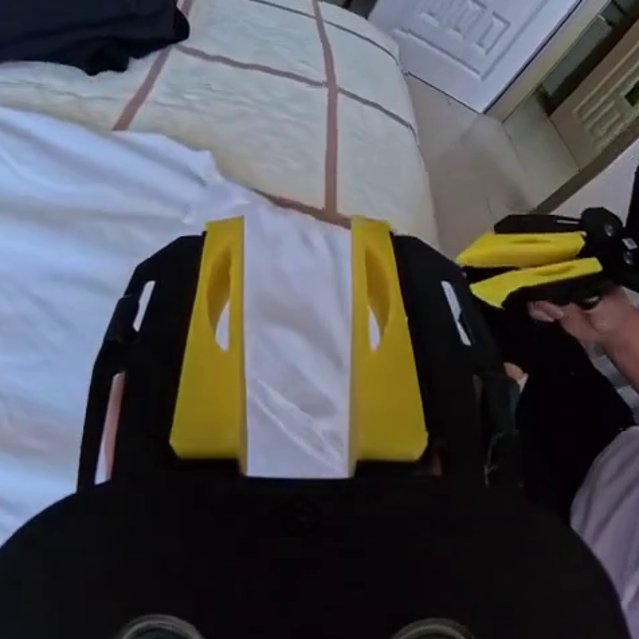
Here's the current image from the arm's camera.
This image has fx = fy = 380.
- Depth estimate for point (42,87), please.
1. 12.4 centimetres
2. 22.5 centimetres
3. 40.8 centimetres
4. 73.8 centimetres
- 2.
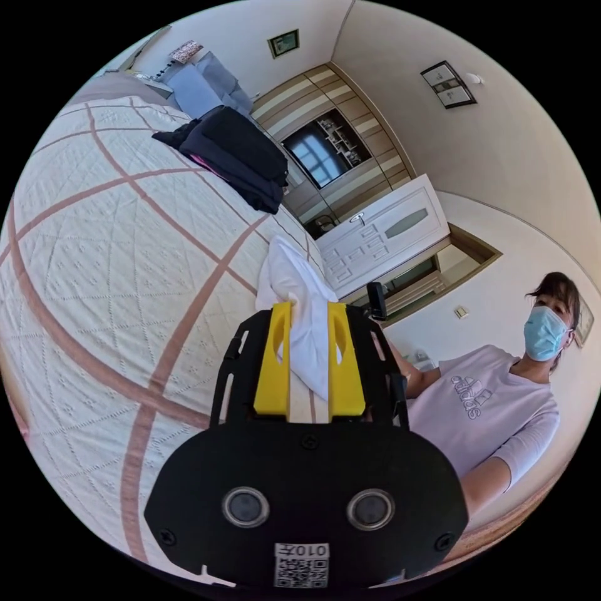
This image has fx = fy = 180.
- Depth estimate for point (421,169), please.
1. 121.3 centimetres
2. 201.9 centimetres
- 2.
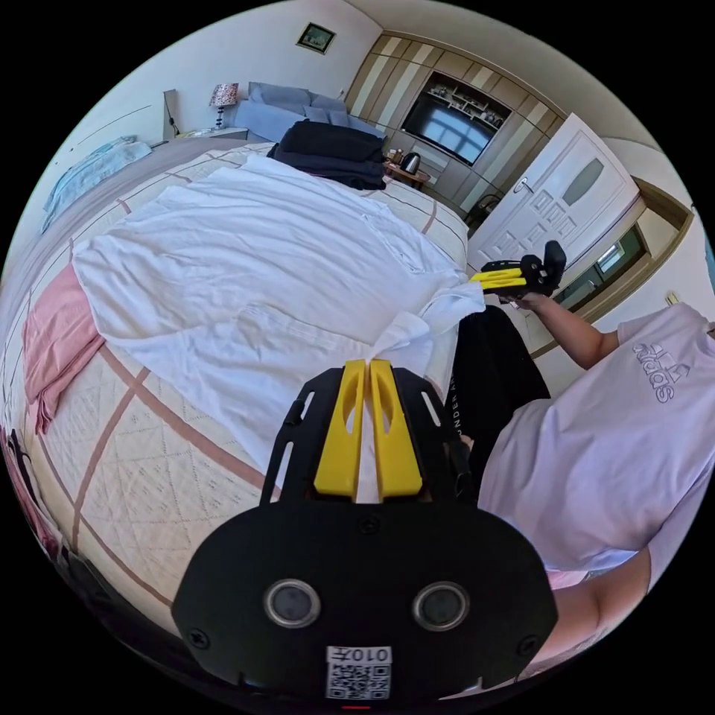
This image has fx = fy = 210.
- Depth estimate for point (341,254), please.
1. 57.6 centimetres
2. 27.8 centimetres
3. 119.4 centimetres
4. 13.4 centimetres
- 2.
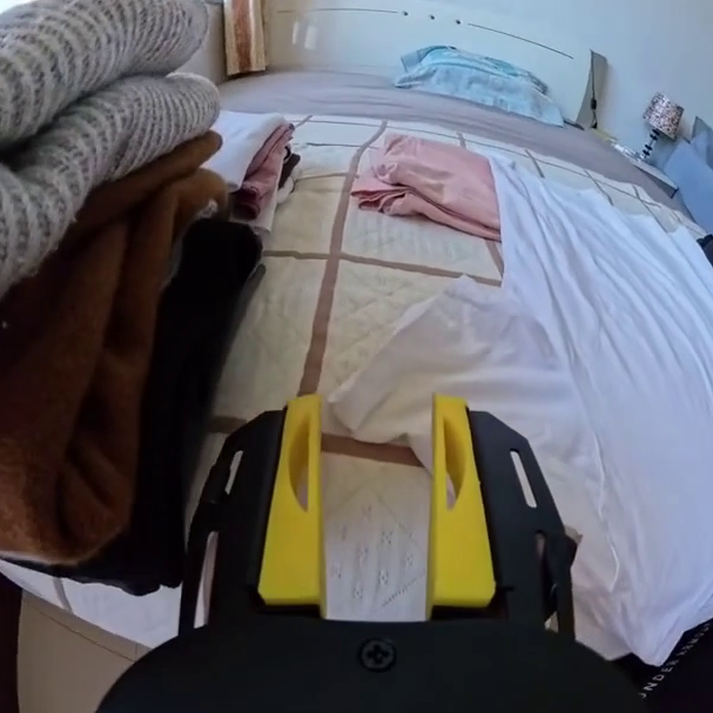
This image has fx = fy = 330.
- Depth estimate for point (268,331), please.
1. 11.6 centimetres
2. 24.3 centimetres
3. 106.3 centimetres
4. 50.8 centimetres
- 2.
